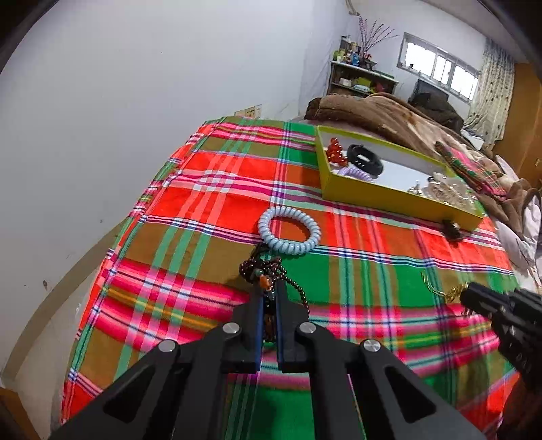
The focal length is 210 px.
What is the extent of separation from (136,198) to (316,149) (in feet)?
2.470

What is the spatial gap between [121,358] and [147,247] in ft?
0.308

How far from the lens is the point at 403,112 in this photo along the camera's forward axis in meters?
0.628

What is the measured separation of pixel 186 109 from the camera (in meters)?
0.717

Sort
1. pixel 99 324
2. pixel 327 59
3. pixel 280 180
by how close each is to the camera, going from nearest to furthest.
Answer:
pixel 99 324
pixel 280 180
pixel 327 59

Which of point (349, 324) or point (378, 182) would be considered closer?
point (349, 324)

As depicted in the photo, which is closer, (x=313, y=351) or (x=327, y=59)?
(x=313, y=351)

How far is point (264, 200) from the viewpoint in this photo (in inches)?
7.97

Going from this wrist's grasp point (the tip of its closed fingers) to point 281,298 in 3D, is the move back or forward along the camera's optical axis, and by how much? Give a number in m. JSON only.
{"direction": "back", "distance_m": 0.032}

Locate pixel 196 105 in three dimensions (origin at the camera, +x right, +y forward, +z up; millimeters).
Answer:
(-311, 748, 558)

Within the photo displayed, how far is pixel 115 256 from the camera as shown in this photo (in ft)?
0.479

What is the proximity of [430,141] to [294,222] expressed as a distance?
844 mm

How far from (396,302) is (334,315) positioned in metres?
0.058

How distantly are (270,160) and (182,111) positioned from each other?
27.71 inches

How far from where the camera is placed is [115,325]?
0.110 meters

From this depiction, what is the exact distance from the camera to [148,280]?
0.136 m

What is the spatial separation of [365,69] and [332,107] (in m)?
1.886

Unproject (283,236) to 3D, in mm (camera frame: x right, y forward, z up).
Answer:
(13, 177, -3)

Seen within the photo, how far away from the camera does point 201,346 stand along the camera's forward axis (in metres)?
0.064

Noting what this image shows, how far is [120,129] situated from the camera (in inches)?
20.29

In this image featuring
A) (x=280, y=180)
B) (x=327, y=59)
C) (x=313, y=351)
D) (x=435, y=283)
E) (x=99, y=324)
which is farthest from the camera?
(x=327, y=59)

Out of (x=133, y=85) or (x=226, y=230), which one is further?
(x=133, y=85)

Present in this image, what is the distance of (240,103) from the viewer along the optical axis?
97.2cm

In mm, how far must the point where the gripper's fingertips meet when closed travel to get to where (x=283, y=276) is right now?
15

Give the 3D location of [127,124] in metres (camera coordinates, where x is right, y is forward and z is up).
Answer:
(-0.486, 0.529, 0.376)

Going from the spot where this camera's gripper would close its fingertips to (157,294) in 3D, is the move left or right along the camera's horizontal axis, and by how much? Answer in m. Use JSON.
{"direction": "left", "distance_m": 0.079}

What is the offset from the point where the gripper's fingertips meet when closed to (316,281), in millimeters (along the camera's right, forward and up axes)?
(37, 21, -2)
